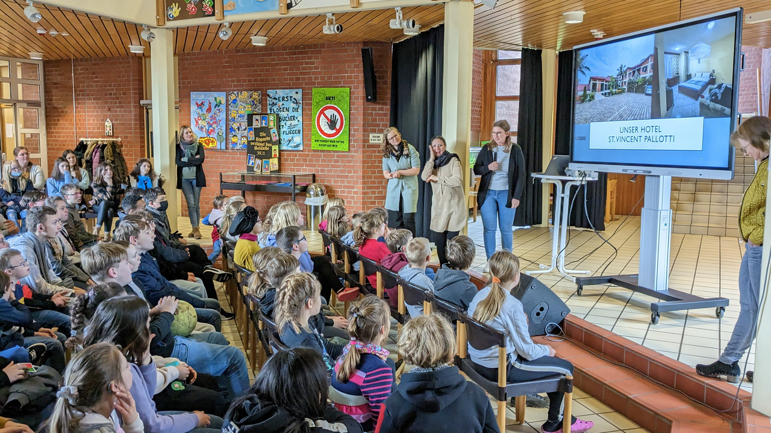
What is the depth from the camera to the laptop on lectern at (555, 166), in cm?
554.7
